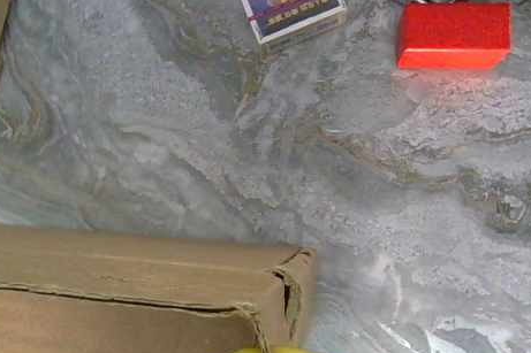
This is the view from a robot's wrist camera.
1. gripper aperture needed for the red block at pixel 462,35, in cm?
~3.8cm
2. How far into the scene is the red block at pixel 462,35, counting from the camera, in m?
~0.261m
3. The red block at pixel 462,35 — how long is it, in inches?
~2.5in
